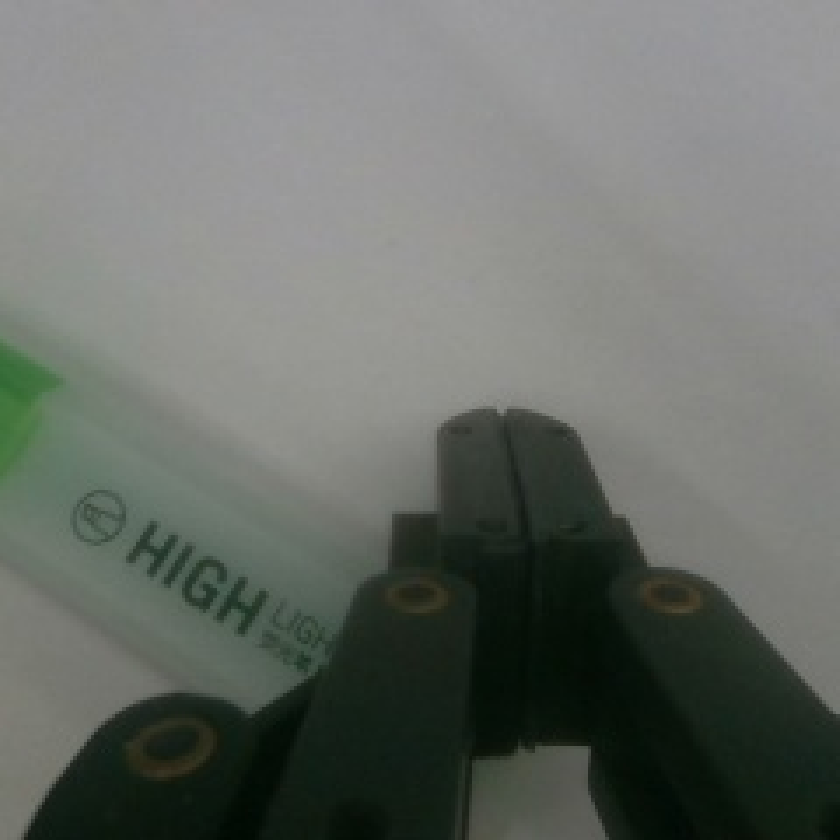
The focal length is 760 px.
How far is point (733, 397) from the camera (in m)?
0.12
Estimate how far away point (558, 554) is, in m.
0.08
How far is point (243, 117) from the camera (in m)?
0.13
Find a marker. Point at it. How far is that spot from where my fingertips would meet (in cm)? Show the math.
Where the fingertips would meet: pixel (492, 479), depth ≈ 11.2 cm
Marker: pixel (218, 589), depth ≈ 11.0 cm
Ahead = object depth - fingertip depth = 11.0 - 11.2 = -0.2 cm
Right of the fingertips ≈ -4.0 cm
Down from the fingertips ≈ 1.6 cm
Straight-line distance = √(ahead² + right² + down²) = √((-0.2)² + (-4.0)² + 1.6²) = 4.3 cm
